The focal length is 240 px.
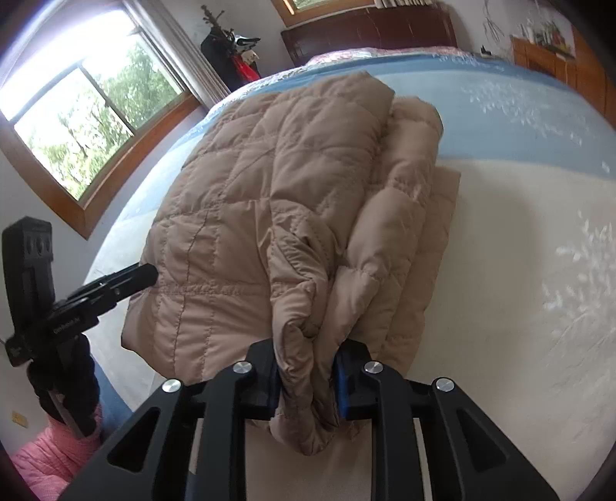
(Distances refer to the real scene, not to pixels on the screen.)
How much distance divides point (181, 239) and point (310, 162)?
0.091 metres

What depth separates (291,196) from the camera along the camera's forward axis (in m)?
0.111

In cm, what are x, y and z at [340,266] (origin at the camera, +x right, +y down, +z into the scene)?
(1.3, 0.3, 9.9)

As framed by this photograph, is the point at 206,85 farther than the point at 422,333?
Yes

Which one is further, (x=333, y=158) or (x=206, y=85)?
(x=206, y=85)

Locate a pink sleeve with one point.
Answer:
(50, 458)

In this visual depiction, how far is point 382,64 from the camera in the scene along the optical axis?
422 millimetres

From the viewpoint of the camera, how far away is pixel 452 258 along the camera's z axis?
135mm

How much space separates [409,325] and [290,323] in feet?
0.225

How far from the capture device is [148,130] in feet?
4.078

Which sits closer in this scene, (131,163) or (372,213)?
(372,213)

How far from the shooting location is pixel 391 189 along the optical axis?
10.4 cm

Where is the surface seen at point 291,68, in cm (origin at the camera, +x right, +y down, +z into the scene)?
(-20.7, -223.5, 203.8)

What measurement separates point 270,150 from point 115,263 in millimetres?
501

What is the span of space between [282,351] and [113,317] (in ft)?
1.189

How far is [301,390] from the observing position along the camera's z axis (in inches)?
3.07

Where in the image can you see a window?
(80, 126)

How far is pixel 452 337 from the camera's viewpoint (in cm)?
10.8

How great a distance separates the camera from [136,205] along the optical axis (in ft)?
1.788
